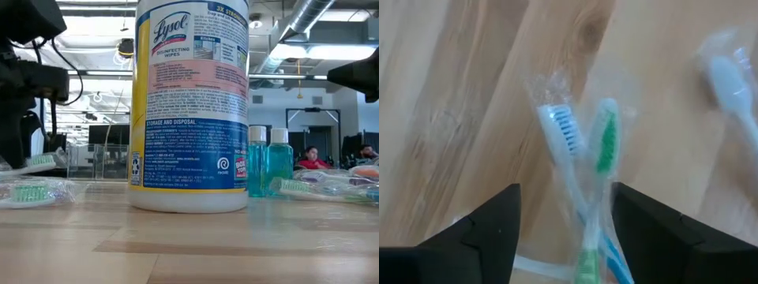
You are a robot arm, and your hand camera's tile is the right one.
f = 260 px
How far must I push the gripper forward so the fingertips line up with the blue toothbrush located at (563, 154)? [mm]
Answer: 24 millimetres forward.
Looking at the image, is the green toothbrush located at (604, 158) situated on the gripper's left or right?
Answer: Right, as far as I can tell.
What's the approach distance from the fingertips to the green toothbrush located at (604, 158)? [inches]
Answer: That'd be 1.1 inches.
